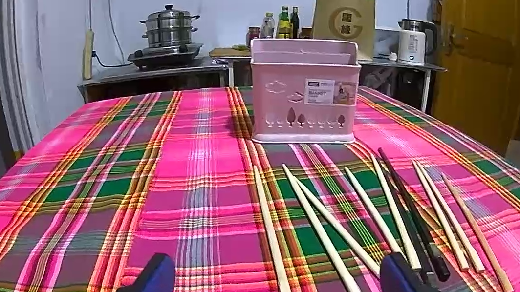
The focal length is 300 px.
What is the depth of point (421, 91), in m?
1.441
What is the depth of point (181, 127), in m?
0.466
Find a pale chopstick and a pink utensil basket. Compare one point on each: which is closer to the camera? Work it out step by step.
Pale chopstick: at (352, 287), depth: about 18.4 cm
Pink utensil basket: at (305, 82), depth: about 37.3 cm
Compare the depths: 18.4 < 37.3
Closer: pale chopstick
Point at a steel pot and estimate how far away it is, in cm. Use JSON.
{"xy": [170, 18], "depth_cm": 123.9}
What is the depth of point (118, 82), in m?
1.314
